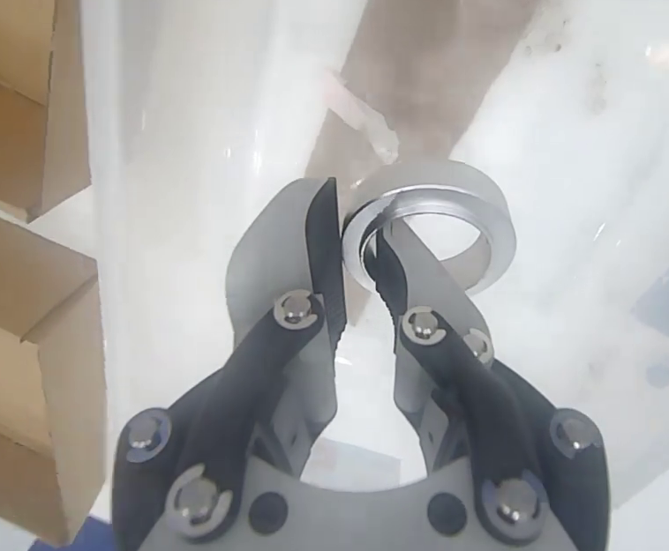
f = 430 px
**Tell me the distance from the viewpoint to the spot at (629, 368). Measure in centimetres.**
About 23.2 centimetres

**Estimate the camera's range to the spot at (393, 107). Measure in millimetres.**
About 179 millimetres

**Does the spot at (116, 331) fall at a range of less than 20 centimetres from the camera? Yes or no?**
No

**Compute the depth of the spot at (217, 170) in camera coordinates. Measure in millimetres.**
About 221 millimetres

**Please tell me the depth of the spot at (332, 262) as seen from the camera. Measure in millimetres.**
About 119 millimetres

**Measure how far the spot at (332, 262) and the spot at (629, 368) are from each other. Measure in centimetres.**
About 21.0 centimetres

